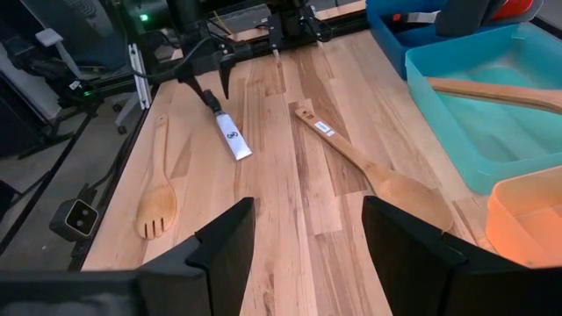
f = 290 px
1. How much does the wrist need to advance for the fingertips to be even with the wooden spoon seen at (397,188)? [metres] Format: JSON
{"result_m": 0.224}
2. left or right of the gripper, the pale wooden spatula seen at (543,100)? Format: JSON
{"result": "right"}
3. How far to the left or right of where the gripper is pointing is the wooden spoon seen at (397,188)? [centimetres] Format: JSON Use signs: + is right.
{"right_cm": 12.7}
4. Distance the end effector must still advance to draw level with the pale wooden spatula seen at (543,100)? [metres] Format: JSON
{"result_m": 0.235}
